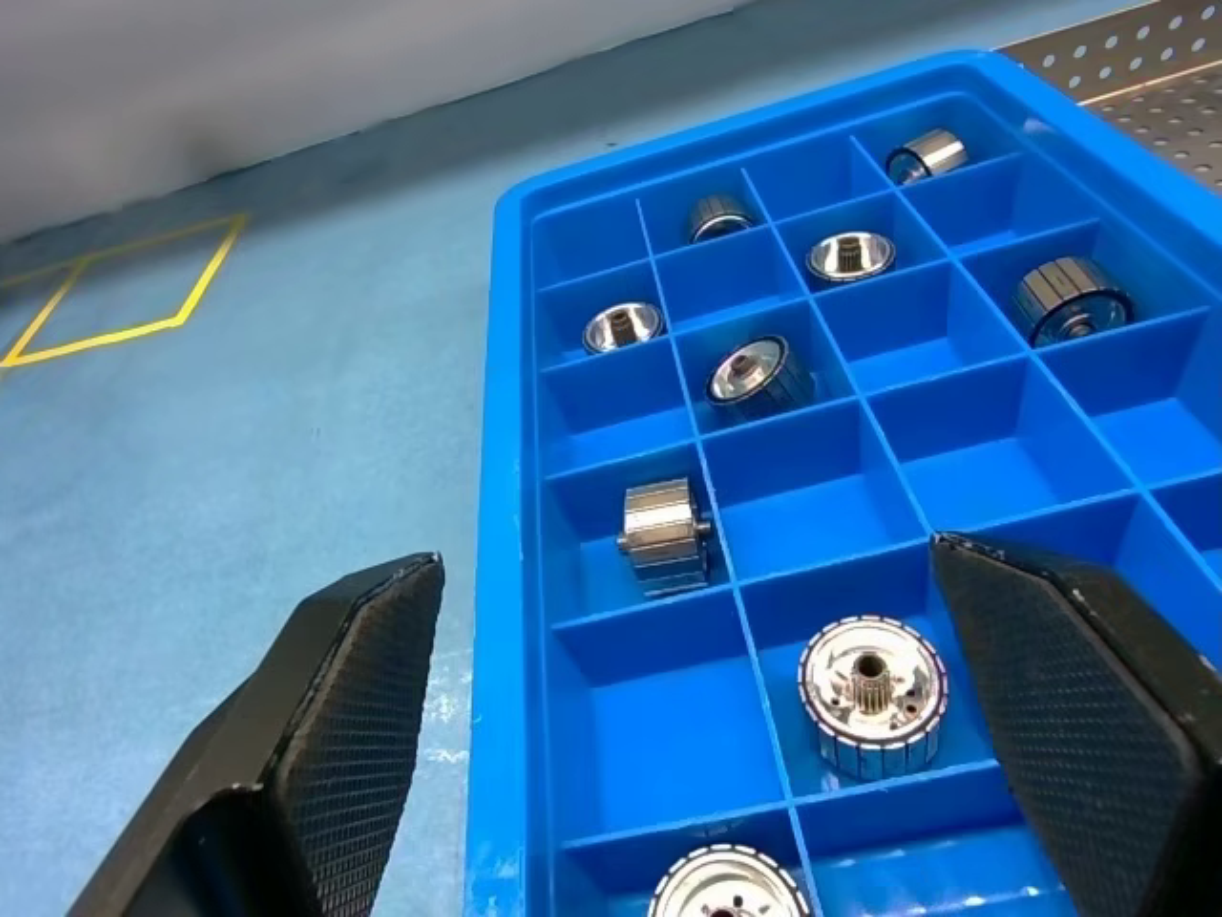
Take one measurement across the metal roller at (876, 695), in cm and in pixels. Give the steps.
Real span ≈ 3.3 cm
Edges: (809, 712), (946, 678)
Apparent span = sqrt((946 - 809)^2 + (712 - 678)^2) = 141 px
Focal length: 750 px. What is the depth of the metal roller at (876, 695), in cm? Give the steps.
Depth = focal length * real span / apparent span = 750 * 3.3 / 141 = 17.6 cm
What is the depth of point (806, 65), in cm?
48.2
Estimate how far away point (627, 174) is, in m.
0.337
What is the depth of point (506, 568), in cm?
18.9
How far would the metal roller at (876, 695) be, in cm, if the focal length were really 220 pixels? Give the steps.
Depth = focal length * real span / apparent span = 220 * 3.3 / 141 = 5.1 cm
